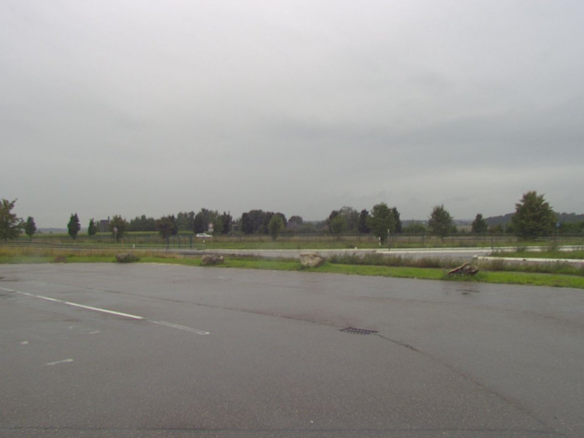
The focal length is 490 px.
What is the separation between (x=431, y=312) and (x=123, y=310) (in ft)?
19.4

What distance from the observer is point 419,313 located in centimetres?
855

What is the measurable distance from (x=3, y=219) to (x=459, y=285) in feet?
247

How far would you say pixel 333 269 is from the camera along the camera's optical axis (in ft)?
56.8

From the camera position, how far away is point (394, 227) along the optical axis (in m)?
55.2

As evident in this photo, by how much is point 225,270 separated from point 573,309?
13062 mm

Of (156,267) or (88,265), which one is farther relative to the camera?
(88,265)

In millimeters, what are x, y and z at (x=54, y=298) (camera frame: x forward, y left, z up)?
(11928, 5915, -1925)

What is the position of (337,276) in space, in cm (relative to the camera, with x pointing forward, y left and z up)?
(1574, -142, -178)

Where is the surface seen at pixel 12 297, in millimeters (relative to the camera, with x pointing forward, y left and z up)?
(12497, 7329, -1981)

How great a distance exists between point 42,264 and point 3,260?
3.59 meters

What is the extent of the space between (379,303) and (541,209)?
173ft

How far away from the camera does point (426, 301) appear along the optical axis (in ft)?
31.9

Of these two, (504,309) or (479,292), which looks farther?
(479,292)

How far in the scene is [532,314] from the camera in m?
8.18

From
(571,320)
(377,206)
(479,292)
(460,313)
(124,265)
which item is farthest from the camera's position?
(377,206)

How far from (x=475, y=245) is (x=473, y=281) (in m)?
38.4

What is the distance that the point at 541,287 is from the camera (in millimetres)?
11493

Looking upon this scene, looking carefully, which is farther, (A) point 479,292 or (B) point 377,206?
(B) point 377,206

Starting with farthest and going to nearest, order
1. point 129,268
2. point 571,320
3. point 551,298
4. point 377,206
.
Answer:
point 377,206, point 129,268, point 551,298, point 571,320

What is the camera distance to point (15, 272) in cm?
2283

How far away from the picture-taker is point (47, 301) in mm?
11551

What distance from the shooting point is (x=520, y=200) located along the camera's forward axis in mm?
56537
